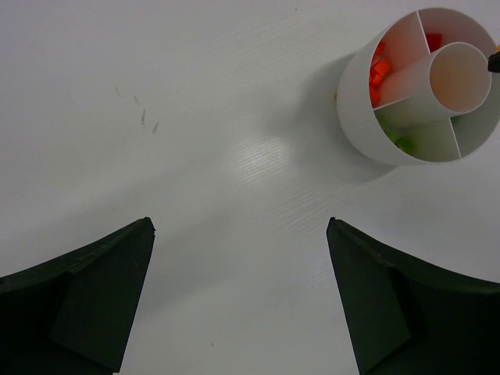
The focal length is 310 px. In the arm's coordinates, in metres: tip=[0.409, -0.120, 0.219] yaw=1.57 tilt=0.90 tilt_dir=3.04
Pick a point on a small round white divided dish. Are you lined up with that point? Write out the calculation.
Small round white divided dish: at (443, 85)
Spot straight below the gripper: (224, 208)
Gap right in the picture ≈ 0.214 m
Gap up in the picture ≈ 0.122 m
Picture right, in the arm's axes = (cos(yaw), sin(yaw)) = (cos(1.57), sin(1.57)) = (0.001, 1.000)
Picture up, in the arm's axes = (-sin(yaw), cos(yaw)) = (-1.000, 0.001)
Move = gap right · picture right + gap up · picture up = 0.214 · (0.001, 1.000) + 0.122 · (-1.000, 0.001) = (-0.122, 0.214) m
Target = tip + move = (0.409, -0.120) + (-0.122, 0.214) = (0.287, 0.094) m
Length of the move = √((-0.122)² + 0.214²) = 0.246 m
Lined up (within 0.02 m)? 0.246 ≥ 0.02, so no
